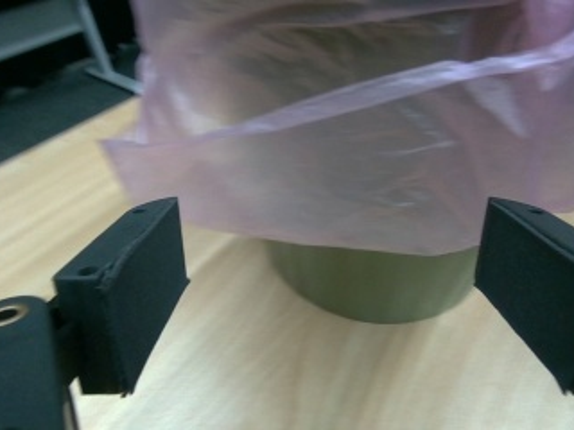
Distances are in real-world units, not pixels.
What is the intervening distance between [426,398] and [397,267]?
2.87 inches

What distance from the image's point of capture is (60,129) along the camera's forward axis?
5.486 feet

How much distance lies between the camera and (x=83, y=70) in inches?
79.84

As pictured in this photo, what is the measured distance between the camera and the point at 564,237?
78mm

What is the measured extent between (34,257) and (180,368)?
0.501 ft

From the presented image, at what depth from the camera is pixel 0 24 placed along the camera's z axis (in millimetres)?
1623

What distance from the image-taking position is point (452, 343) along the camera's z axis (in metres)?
0.224

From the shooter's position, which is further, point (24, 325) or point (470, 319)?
point (470, 319)

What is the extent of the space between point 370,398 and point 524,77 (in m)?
0.169

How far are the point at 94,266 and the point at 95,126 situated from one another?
1.332ft

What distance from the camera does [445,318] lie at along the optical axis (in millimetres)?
237

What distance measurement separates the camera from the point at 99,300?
6.4cm

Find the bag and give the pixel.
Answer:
[386, 135]

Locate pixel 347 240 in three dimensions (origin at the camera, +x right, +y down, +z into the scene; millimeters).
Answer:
(25, 11, 162)

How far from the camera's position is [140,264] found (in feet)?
0.251

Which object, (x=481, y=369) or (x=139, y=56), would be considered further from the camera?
(x=139, y=56)

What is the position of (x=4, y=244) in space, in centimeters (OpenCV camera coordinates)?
(-21.6, 2.3, 30.2)

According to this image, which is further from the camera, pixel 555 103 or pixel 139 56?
pixel 139 56
